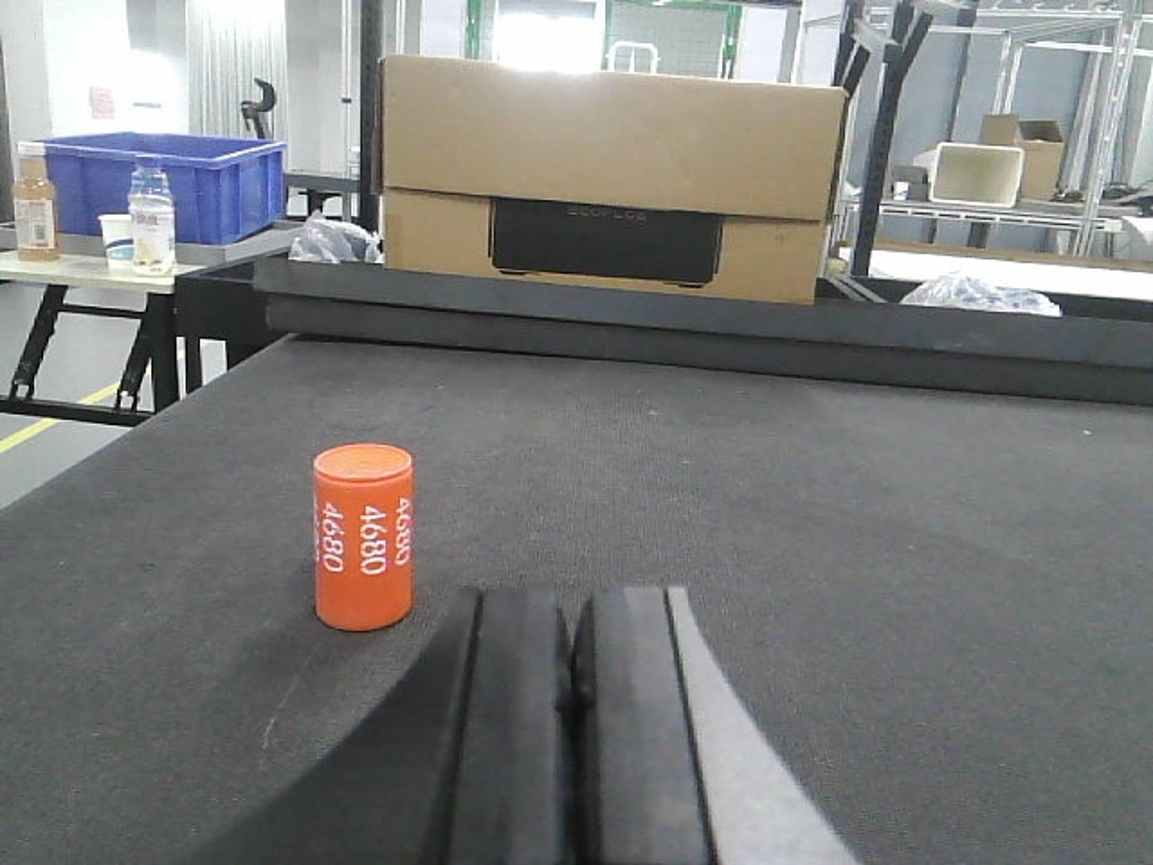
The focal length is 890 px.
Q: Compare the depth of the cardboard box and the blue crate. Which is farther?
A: the blue crate
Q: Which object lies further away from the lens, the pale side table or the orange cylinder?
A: the pale side table
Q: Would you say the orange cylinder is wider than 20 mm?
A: yep
